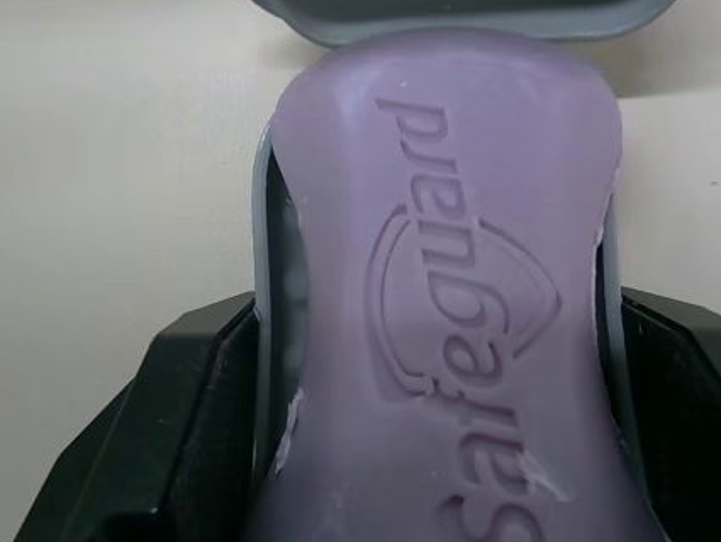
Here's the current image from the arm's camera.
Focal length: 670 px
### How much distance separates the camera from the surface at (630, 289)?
approximately 9.0 cm

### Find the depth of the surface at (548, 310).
approximately 7.5 cm

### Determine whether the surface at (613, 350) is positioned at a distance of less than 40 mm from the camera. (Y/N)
N

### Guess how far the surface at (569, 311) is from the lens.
approximately 7.6 cm

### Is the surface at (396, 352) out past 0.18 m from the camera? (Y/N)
N

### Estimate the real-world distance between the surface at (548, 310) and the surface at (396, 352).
approximately 1.8 cm

